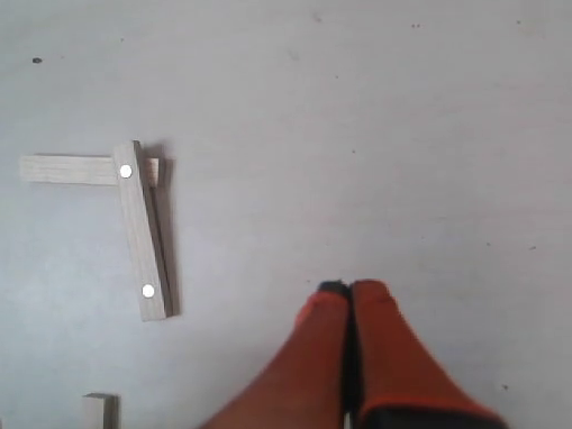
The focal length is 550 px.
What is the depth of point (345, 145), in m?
0.314
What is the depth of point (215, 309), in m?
0.329
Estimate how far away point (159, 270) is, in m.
0.337
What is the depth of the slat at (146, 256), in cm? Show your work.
Real size ≈ 10.9 cm
Edges: (126, 143), (158, 319)
Size in pixels = √((158 - 126)² + (319 - 143)²) = 179 px
Depth = focal length × real size / size in pixels = 550 × 10.9 / 179 = 33.5 cm
